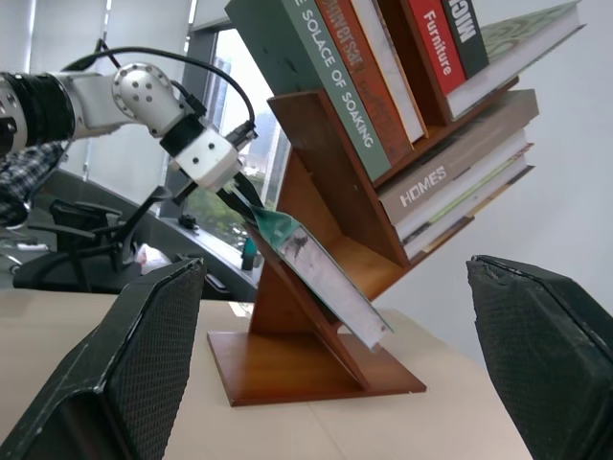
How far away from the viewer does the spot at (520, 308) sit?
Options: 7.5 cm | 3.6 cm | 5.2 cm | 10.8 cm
7.5 cm
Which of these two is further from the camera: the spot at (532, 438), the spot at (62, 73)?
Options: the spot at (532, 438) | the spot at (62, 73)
the spot at (62, 73)
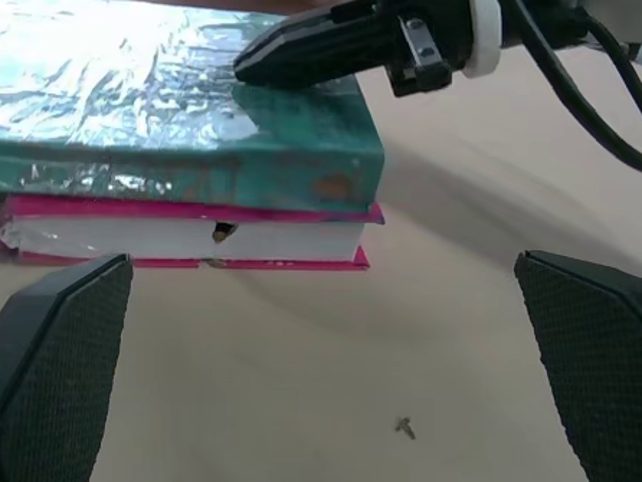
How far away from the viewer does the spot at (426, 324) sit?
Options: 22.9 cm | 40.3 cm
22.9 cm
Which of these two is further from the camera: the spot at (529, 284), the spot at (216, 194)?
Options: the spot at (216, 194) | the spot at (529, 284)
the spot at (216, 194)
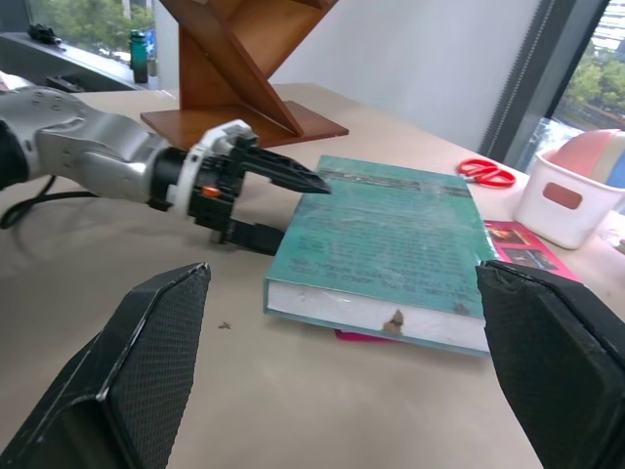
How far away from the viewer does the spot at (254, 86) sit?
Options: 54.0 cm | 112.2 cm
54.0 cm
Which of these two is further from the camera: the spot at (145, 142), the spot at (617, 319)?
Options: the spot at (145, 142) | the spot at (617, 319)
the spot at (145, 142)
